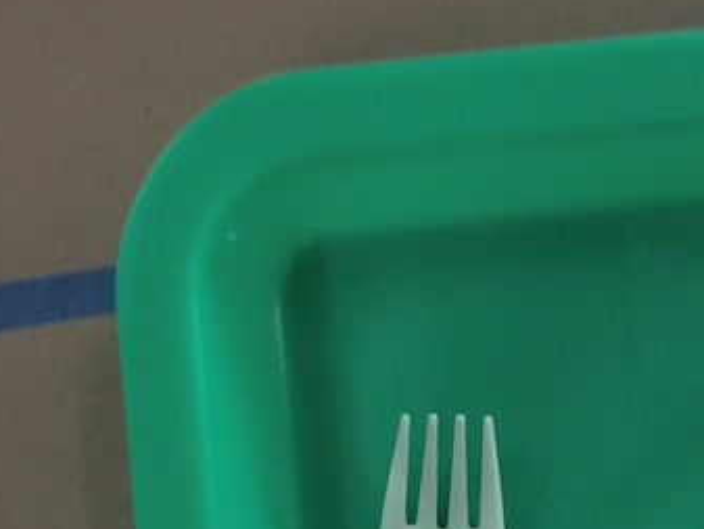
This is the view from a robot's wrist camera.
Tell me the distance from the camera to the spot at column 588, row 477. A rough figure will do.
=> about 19 cm
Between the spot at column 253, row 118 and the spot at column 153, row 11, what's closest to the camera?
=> the spot at column 253, row 118
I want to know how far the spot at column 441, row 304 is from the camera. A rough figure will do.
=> about 19 cm
